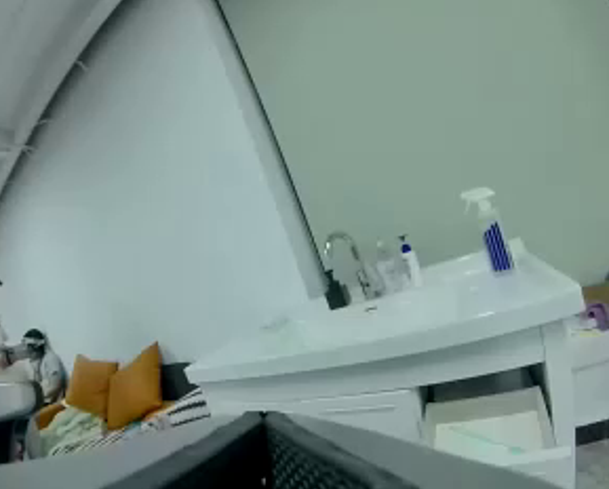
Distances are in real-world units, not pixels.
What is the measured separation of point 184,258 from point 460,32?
156.5 centimetres

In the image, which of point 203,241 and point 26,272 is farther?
point 26,272

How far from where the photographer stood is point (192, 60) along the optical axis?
135.3 centimetres

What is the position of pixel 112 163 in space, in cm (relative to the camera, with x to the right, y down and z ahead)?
(-113.2, -49.8, 167.2)

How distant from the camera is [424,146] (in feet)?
3.900

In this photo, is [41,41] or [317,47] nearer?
[317,47]

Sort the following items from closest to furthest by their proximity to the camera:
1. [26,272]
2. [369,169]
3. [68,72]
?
[369,169] < [68,72] < [26,272]

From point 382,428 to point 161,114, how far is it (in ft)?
5.353

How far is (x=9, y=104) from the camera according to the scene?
182.5 cm

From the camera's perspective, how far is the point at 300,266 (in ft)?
4.219

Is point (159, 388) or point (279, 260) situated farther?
point (159, 388)

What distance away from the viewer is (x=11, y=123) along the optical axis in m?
2.001

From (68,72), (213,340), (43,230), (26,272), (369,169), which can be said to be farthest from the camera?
(26,272)

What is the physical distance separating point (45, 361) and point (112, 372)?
4.583ft

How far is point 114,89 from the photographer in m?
1.599

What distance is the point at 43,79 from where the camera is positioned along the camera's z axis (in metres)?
1.781

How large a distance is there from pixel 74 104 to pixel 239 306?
1870mm

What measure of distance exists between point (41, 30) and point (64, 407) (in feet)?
8.896

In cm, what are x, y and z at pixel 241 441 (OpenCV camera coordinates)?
(-2.0, 6.4, 9.2)

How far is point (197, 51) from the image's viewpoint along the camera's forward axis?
1.338 metres

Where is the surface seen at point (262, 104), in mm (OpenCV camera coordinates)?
(-189, -664, 1429)

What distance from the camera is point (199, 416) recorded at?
47.81 inches

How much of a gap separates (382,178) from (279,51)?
76.4cm
